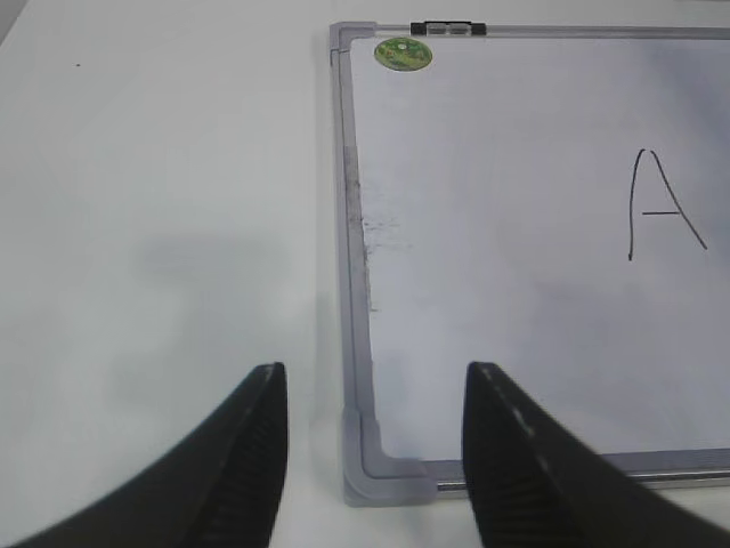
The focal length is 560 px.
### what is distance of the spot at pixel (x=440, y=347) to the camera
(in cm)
Looks like 34.1 cm.

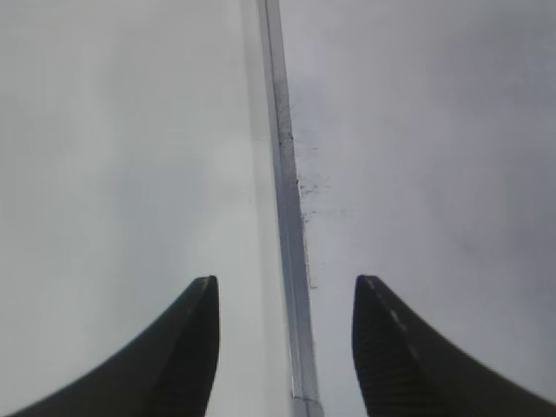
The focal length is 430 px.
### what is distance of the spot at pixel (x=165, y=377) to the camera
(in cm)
Looks like 7.2 cm.

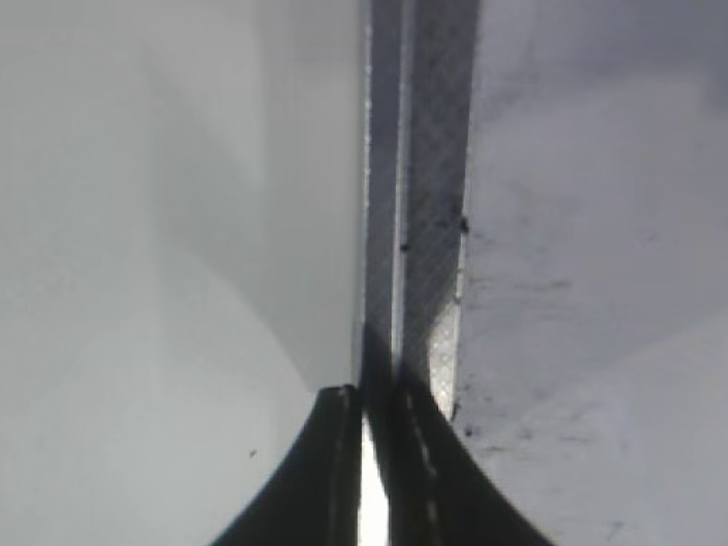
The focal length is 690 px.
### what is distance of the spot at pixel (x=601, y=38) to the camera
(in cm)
Looks like 9.8 cm.

